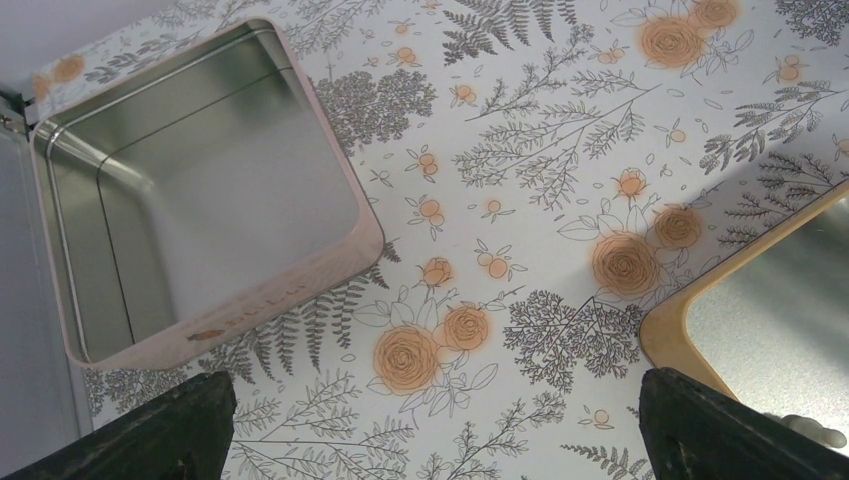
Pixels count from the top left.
Input: Relative to my fingertips, how far to the side is the empty pinkish tray seen at (329, 261)? A rough figure will do. Don't use digits.
Output: Left fifty-nine millimetres.
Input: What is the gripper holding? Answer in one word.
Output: Nothing
Input: I want to know how far the empty pinkish tray seen at (329, 261) is from the camera. A rough figure will do. Don't use digits.
Output: Two hundred forty-eight millimetres.
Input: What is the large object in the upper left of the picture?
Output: An empty tray with a pinkish rim
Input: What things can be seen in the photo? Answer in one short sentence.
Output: Two trays, one with a pinkish rim and one with a tan rim, sit on a floral-patterned surface, with dark gripper fingers at the bottom edge.
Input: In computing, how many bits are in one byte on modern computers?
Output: Eight bits
